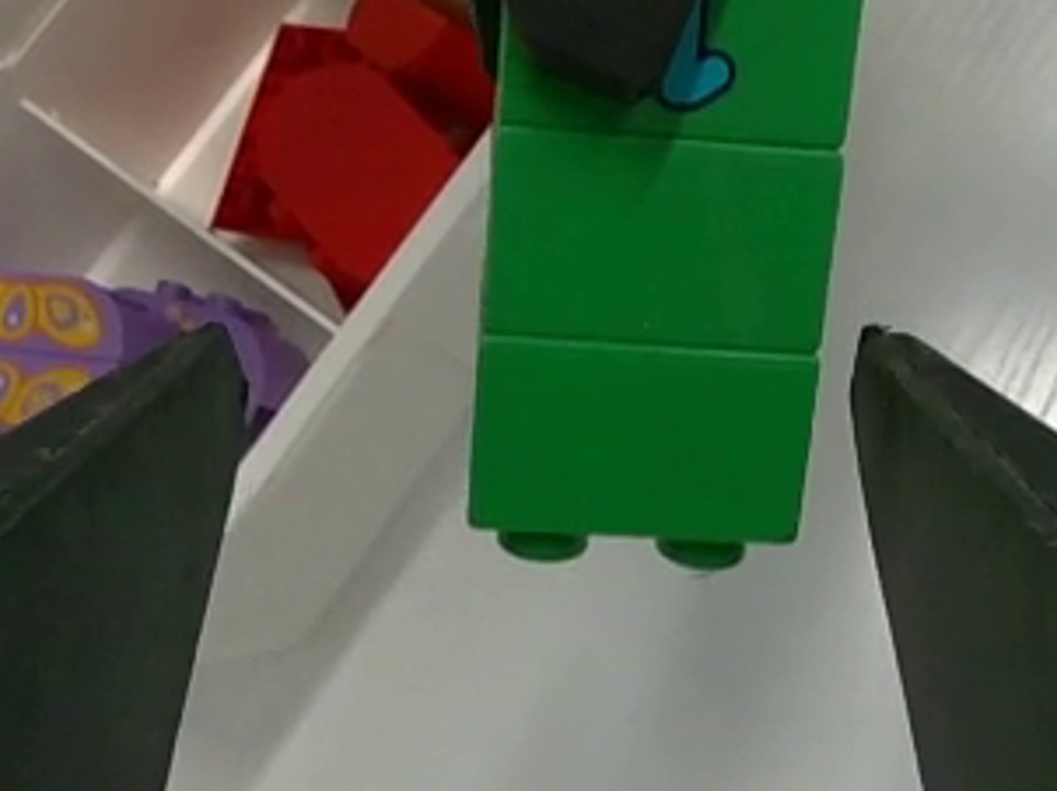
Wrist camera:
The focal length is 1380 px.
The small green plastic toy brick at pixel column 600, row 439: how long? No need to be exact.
The span of the small green plastic toy brick at pixel column 600, row 439 along its longest direction is 3 cm.
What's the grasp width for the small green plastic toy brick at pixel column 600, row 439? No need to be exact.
The true width of the small green plastic toy brick at pixel column 600, row 439 is 2 cm.
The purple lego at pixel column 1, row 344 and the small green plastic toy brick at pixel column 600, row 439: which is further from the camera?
Of the purple lego at pixel column 1, row 344 and the small green plastic toy brick at pixel column 600, row 439, the more distant from the viewpoint is the purple lego.
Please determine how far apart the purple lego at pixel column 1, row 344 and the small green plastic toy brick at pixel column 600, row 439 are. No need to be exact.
Between the purple lego at pixel column 1, row 344 and the small green plastic toy brick at pixel column 600, row 439, the distance is 25 cm.
